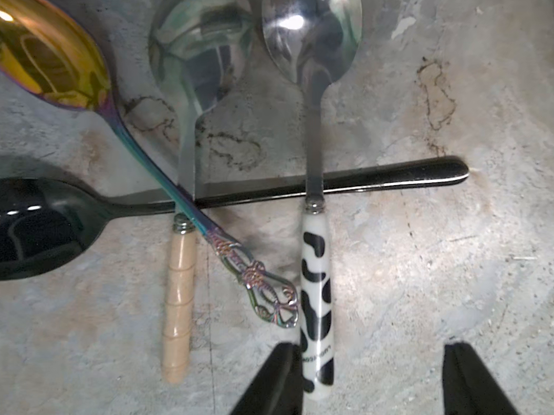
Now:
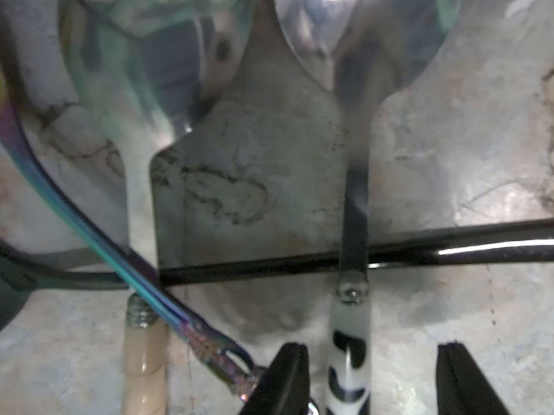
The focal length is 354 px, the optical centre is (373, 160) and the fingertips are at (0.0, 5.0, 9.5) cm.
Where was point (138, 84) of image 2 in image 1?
[185, 85]
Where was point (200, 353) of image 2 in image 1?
[218, 251]
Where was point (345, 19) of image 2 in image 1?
[302, 43]
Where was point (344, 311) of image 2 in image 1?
[310, 219]
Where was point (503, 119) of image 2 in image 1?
[398, 96]
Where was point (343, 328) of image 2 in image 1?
[309, 229]
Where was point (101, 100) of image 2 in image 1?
[166, 94]
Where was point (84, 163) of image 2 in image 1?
[149, 134]
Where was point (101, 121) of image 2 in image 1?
[166, 103]
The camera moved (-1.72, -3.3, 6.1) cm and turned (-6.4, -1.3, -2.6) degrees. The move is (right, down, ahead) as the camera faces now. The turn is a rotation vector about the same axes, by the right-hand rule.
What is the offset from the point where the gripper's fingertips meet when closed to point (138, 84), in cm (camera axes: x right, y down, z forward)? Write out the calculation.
In image 1: (185, 85)
Lens distortion: small
Corrected for the turn = (185, 85) rotated by (6.4, 1.3, 2.6) degrees = (194, 35)
Parallax in x = 194 − 138 = 56 px
Pixels from centre = 194 − 373 = -179 px
Depth = (focal length × move right − pixels from centre × move ahead) / parallax = (354 × (-1.72) − (-179) × 6.1) / 56 = (-608.88 − (-1091.9)) / 56 = 483.02 / 56 = 8.6 cm
Right of the camera = (x − centre x) × depth / focal length = (138 − 373) × 8.6 / 354 = -5.7 cm
Down from the camera = (y − centre y) × depth / focal length = (84 − 160) × 8.6 / 354 = -1.8 cm
Offset = (right, down, depth) − fingertips = (-5.7, -1.8, 8.6) − (0.0, 5.0, 9.5) = (-5.7, -6.8, -0.9) cm
Is that point where the fingertips would close? no
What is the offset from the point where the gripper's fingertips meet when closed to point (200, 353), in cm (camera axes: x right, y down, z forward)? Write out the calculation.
In image 1: (218, 251)
Lens distortion: small
Corrected for the turn = (218, 251) rotated by (6.4, 1.3, 2.6) degrees = (228, 203)
Parallax in y = 203 − 353 = -150 px
Pixels from centre = 203 − 160 = 43 px
Depth = (focal length × move down − pixels from centre × move ahead) / parallax = (354 × (-3.3) − 43 × 6.1) / (-150) = (-1168.2 − 262.3) / (-150) = -1430.5 / (-150) = 9.5 cm
Right of the camera ≈ -4.7 cm
Down from the camera ≈ 4.9 cm
Offset = (right, down, depth) − fingertips = (-4.7, 4.9, 9.5) − (0.0, 5.0, 9.5) = (-4.7, -0.1, 0.0) cm
Is that point where the fingertips would close? maybe
